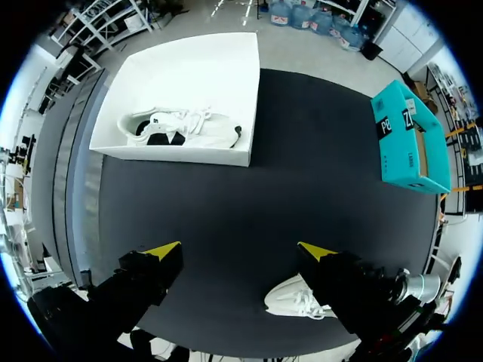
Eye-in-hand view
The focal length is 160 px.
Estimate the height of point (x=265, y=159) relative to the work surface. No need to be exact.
~0 mm
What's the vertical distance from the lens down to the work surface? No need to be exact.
~358 mm
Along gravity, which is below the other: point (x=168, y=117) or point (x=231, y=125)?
Point (x=231, y=125)
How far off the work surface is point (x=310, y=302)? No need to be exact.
~78 mm
